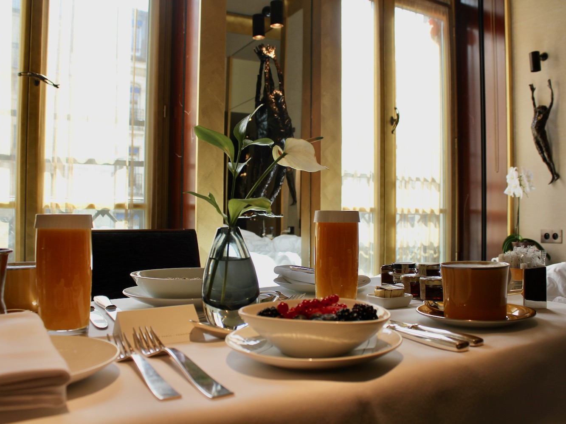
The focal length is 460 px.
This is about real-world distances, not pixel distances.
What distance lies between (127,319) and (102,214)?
2.39 meters

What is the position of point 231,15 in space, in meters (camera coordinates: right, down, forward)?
(-0.35, -1.32, 3.09)

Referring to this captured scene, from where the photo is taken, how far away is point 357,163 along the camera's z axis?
144 inches

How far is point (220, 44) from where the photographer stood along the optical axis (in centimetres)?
299

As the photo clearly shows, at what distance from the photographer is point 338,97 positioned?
11.2 ft

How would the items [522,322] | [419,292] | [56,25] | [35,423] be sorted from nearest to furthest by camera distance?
1. [35,423]
2. [522,322]
3. [419,292]
4. [56,25]

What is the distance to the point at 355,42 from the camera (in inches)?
142

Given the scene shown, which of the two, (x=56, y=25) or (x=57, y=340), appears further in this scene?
(x=56, y=25)

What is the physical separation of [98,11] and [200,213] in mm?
1375

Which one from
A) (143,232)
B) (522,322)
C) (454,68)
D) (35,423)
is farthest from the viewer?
(454,68)

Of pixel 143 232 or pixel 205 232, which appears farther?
pixel 205 232

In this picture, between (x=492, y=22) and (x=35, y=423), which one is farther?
(x=492, y=22)

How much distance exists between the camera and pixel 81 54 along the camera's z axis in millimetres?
2761

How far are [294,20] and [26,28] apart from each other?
67.4 inches

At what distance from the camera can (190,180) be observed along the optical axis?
9.85 ft

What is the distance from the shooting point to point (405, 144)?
3.88 metres

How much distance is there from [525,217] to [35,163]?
3.39 m

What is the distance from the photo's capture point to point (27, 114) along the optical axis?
260cm

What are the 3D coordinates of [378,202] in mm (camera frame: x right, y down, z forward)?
(783, -82, 3750)

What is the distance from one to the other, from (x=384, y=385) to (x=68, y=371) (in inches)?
11.5

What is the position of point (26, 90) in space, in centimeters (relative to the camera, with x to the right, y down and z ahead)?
(-144, -68, 260)

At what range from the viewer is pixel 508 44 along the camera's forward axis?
143 inches

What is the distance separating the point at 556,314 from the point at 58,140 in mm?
2682
